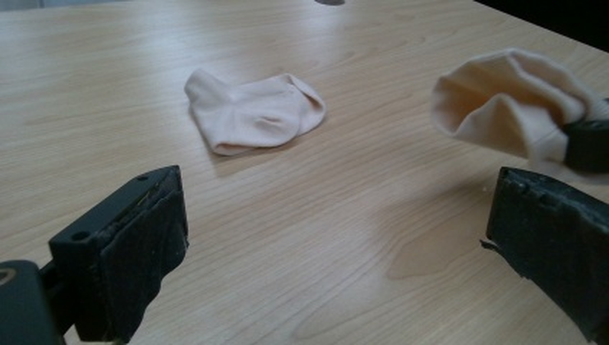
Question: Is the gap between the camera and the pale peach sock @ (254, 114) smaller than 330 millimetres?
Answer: Yes

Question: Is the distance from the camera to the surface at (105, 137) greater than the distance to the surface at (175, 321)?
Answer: Yes

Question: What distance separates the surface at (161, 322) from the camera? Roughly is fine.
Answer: Approx. 139 millimetres

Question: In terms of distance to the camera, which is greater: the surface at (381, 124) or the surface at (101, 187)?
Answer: The surface at (381, 124)

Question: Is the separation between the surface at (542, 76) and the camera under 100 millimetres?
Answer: No

